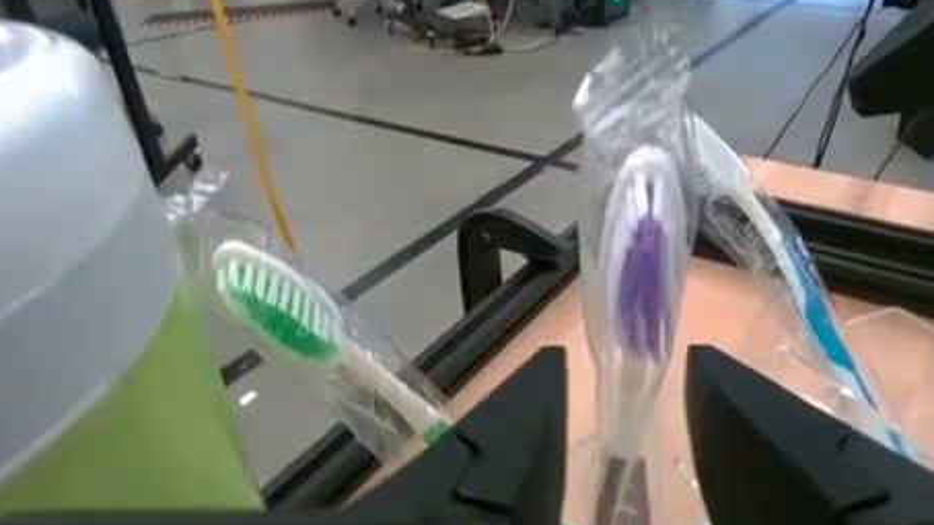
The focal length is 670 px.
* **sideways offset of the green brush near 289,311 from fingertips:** 0.064 m left
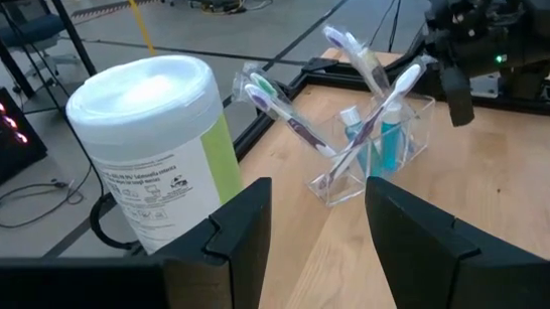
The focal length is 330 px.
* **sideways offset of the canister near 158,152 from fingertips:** 0.095 m left
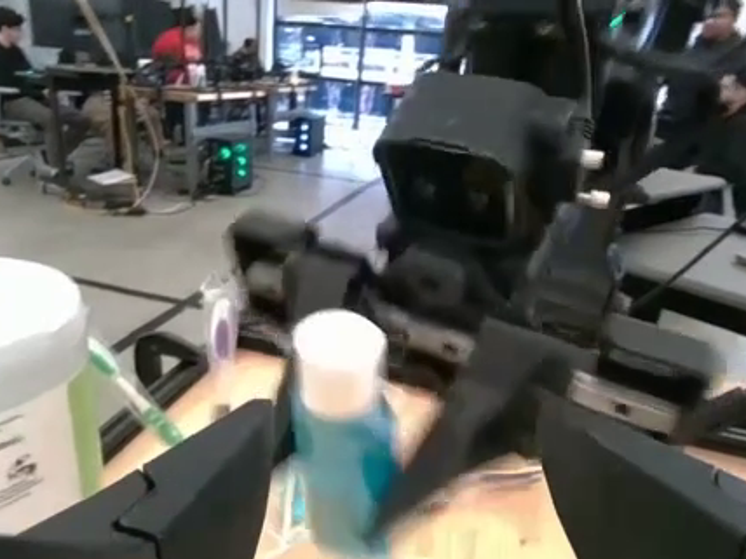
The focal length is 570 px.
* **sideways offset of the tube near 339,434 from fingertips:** 0.013 m left
